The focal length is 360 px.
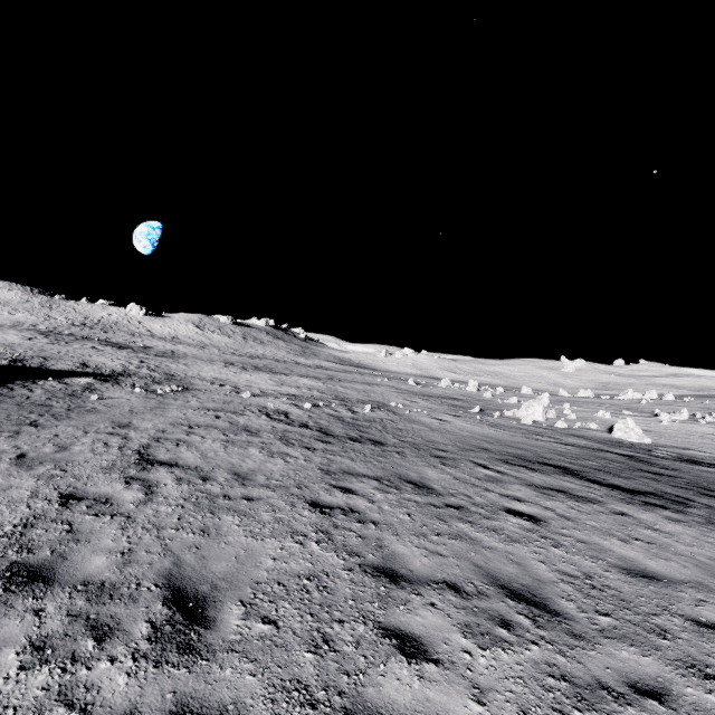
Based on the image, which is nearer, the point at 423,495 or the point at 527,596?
the point at 527,596

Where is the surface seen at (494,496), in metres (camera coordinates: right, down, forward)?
(3.22, 3.27, 8.40)

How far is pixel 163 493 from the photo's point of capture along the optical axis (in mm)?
6473

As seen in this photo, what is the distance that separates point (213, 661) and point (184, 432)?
28.5ft

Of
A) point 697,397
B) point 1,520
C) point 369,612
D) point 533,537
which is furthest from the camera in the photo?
point 697,397

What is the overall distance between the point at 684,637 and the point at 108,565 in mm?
6917

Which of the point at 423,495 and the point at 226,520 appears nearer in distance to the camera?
the point at 226,520

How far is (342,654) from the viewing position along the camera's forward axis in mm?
3412

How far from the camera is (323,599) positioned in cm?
414

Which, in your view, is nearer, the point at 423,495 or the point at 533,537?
the point at 533,537

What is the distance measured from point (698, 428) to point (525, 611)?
104 feet

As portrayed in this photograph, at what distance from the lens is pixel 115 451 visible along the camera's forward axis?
8406mm

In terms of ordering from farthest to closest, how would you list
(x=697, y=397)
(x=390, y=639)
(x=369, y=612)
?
(x=697, y=397) → (x=369, y=612) → (x=390, y=639)

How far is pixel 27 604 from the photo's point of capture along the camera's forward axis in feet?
11.7

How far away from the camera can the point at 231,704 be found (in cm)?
281

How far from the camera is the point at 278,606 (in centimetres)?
395

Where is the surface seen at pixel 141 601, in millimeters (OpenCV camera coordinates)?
(-2284, 2579, 3777)

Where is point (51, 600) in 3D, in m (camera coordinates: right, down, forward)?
(-3.12, 2.48, 3.65)

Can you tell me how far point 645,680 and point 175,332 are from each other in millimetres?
77044

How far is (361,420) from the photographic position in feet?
54.2

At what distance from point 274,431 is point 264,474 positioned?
14.3 ft

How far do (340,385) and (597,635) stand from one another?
28.4 m

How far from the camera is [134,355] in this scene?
33688 mm
